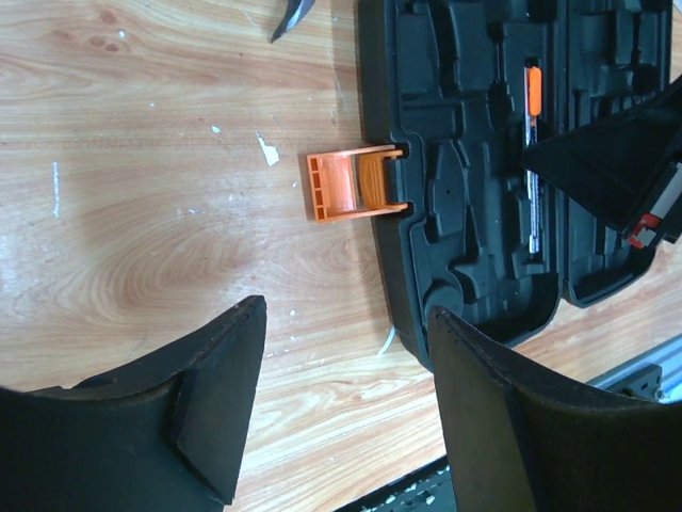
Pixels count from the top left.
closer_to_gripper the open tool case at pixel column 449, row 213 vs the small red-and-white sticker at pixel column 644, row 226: The open tool case
